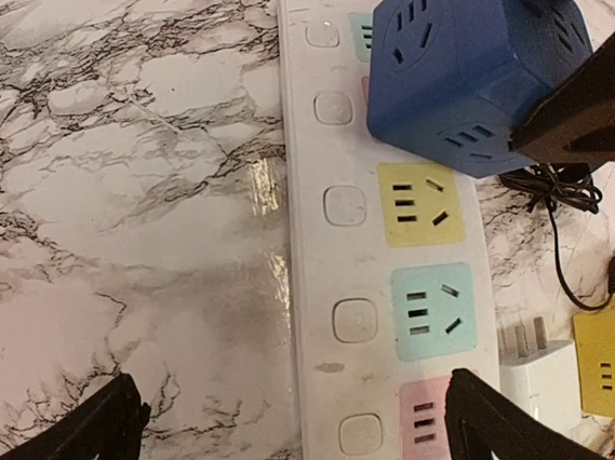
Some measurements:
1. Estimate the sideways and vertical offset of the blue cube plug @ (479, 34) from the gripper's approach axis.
1.7 inches to the right, 3.7 inches up
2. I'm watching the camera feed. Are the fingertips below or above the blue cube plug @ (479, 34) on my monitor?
Below
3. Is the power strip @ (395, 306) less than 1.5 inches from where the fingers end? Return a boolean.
False
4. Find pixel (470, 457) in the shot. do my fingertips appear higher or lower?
Higher
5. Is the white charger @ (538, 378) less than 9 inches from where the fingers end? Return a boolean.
True
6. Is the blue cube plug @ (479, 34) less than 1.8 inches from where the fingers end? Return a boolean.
False
